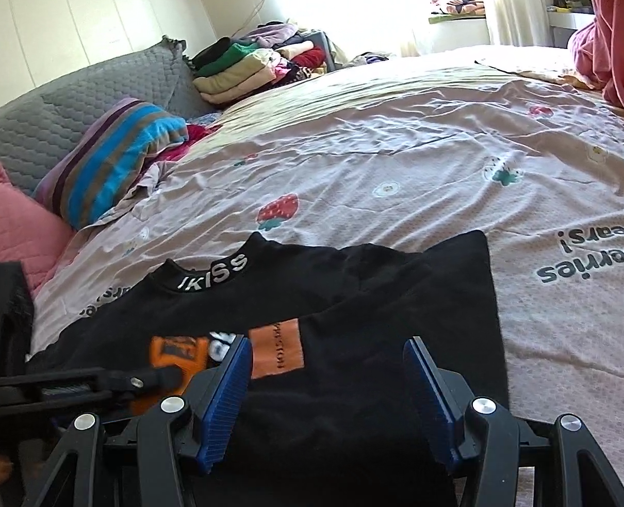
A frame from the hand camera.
### Estimate depth: the spot at (143, 60). Answer in cm.
130.9

### Can you tell how far the spot at (227, 276) is from the camera? Answer in cm.
32.1

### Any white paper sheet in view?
no

### Checking: how far is the white-lettered collar from my camera right now? Answer in cm. If it isn't there, say "skip".
32.4

### What depth would a depth sensor at the camera report for the striped pillow? Answer in cm. If it isn't there, say "skip".
77.4

### The pink strawberry-print sheet at pixel (486, 174) — depth? Answer in cm. If it isn't there, say "skip".
31.7

